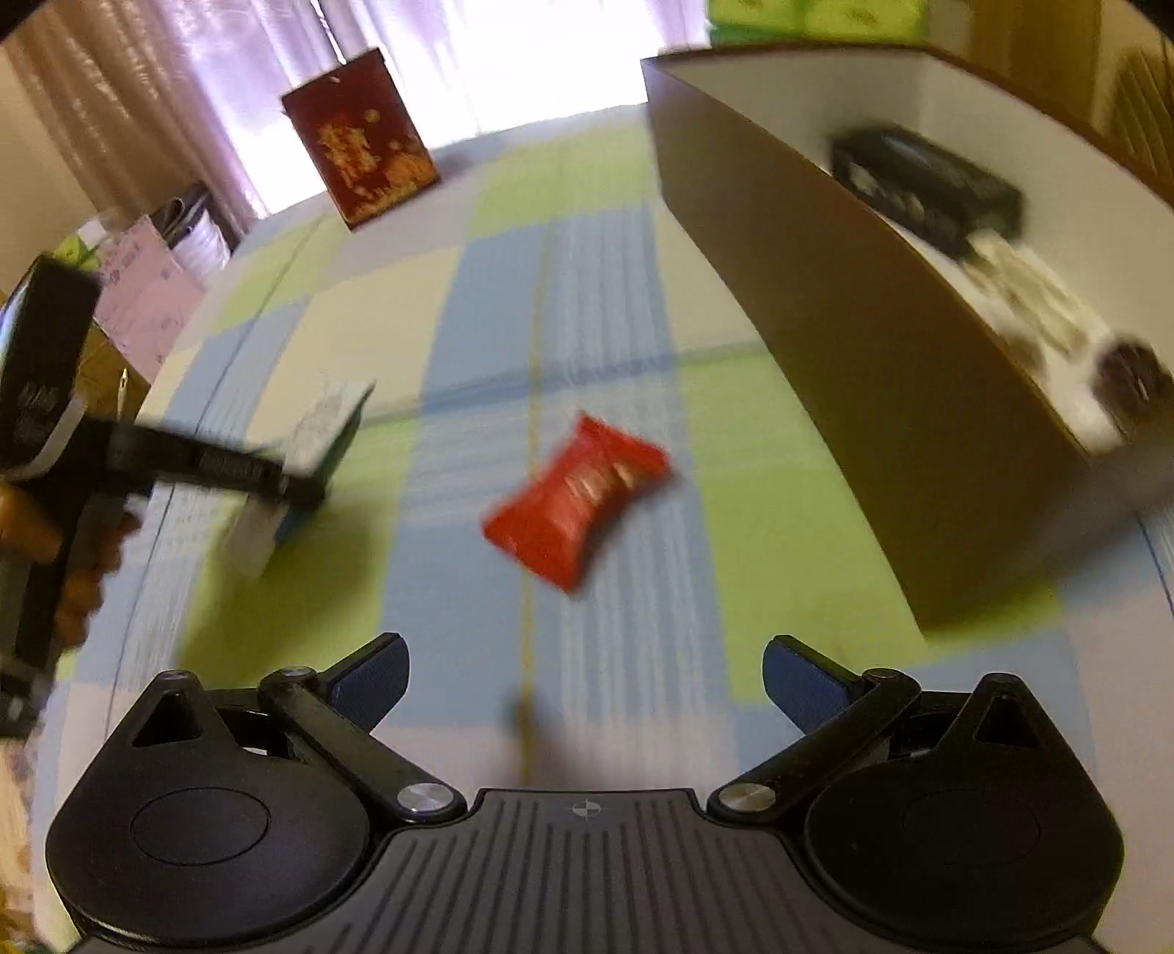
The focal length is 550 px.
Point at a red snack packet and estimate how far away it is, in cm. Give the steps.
Pixel: (544, 528)
Edges: (522, 563), (628, 434)
Span in the image = sqrt((628 - 522)**2 + (563 - 434)**2) = 167 px
Actual span ~ 7.0 cm
Distance = focal length * actual span / span in the image = 550 * 7.0 / 167 = 23.1 cm
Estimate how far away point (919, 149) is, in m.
0.27
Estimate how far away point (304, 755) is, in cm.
6.7
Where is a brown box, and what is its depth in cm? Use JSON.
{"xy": [976, 492], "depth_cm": 11.7}
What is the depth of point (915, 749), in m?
0.07
